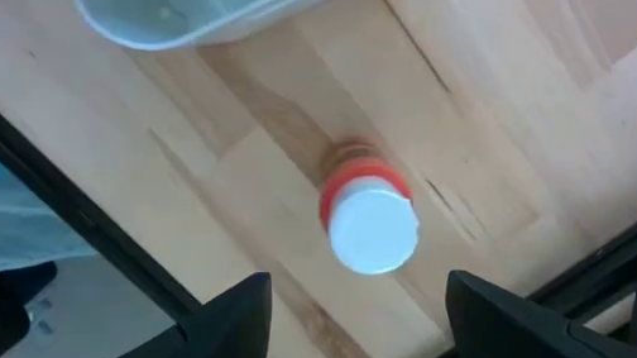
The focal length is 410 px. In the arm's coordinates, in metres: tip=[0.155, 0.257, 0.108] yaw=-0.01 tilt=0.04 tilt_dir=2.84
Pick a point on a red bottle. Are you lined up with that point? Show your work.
Red bottle: pixel (367, 223)
Where the gripper would land: (367, 264)
Error right in the picture ≈ -0.001 m
Error up in the picture ≈ 0.013 m
Picture right, in the arm's axes = (cos(yaw), sin(yaw)) = (cos(-0.01), sin(-0.01)) = (1.000, -0.010)
Picture up, in the arm's axes = (-sin(yaw), cos(yaw)) = (0.010, 1.000)
Move = error right * picture right + error up * picture up = -0.001 * (1.000, -0.010) + 0.013 * (0.010, 1.000) = (-0.001, 0.013) m
Goal = tip + move = (0.155, 0.257) + (-0.001, 0.013) = (0.154, 0.270) m
Length of the move = sqrt((-0.001)^2 + 0.013^2) = 0.013 m
Lined up (within 0.02 m)? 0.013 < 0.02, so yes
